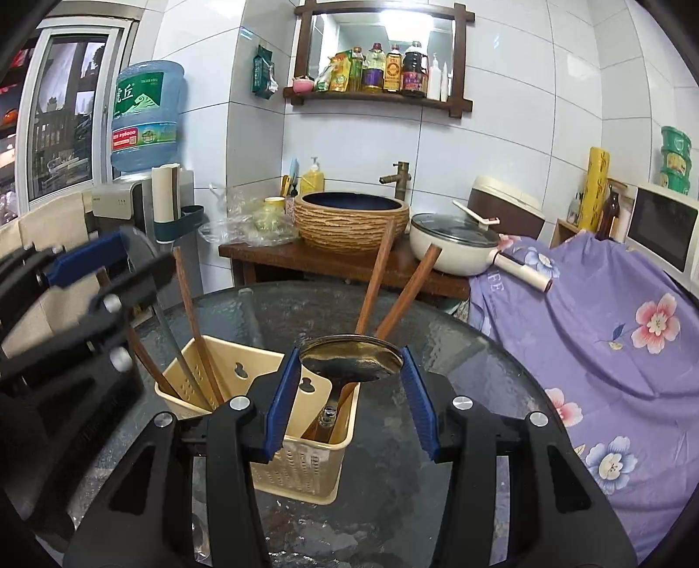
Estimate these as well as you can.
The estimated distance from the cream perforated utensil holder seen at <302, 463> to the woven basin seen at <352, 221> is 647 mm.
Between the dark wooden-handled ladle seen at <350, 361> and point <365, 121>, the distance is 1108 mm.
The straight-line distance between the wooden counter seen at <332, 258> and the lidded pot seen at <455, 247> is 347 mm.
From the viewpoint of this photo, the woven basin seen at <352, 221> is 729 mm away.
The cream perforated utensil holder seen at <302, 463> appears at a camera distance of 155 mm.
